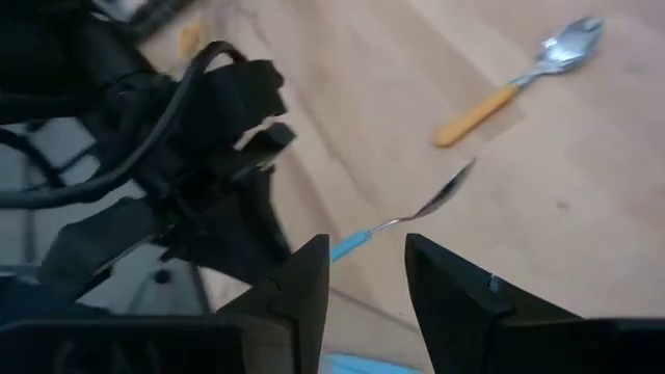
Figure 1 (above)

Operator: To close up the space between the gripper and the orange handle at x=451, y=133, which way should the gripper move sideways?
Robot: Right.
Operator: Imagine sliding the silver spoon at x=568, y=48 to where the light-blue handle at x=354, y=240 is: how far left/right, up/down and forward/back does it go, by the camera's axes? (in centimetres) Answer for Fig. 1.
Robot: 21.3 centimeters left, then 19.9 centimeters down, then 4.3 centimeters forward.
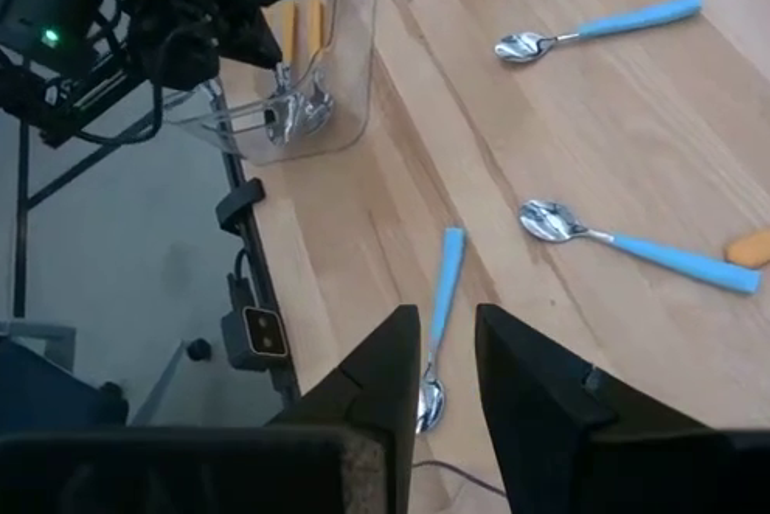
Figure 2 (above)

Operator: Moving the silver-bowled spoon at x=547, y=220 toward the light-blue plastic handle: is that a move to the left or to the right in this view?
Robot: Right.
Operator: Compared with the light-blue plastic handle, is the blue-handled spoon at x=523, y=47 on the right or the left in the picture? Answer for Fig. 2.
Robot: Left.
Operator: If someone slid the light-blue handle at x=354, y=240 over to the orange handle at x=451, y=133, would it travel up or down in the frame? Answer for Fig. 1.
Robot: Up.
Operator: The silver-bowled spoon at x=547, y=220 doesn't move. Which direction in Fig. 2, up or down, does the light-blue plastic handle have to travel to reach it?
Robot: Down.
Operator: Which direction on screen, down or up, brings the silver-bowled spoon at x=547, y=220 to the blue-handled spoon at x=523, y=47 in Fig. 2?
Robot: Up.
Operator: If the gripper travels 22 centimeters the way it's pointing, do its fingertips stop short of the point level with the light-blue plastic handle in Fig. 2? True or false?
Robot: True.
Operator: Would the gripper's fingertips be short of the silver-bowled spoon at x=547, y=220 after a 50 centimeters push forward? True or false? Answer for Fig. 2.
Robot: False.
